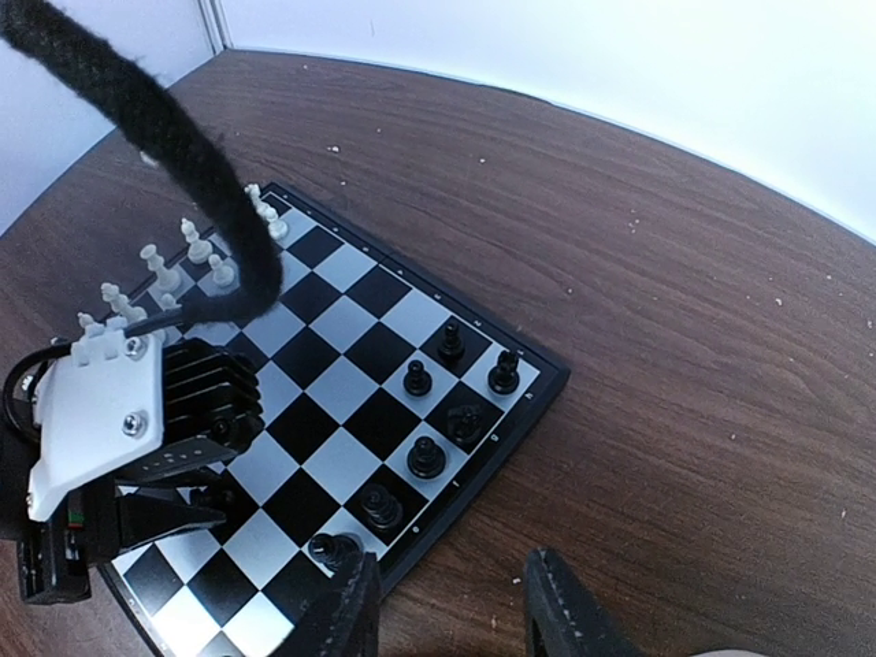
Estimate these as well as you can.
Operator: Align with the black pawn located at (x=427, y=459): left or right?
[a] right [b] left
Robot: [b] left
Operator: Align with the tiny white chessmen located at (x=169, y=277): left or right?
[a] left [b] right
Robot: [a] left
Operator: Align with the small square chessboard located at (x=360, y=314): left or right?
[a] right [b] left
Robot: [b] left
Operator: how far ahead along the gripper direction is the small square chessboard
[a] 10.3 cm [b] 39.3 cm [c] 20.1 cm
Robot: [c] 20.1 cm
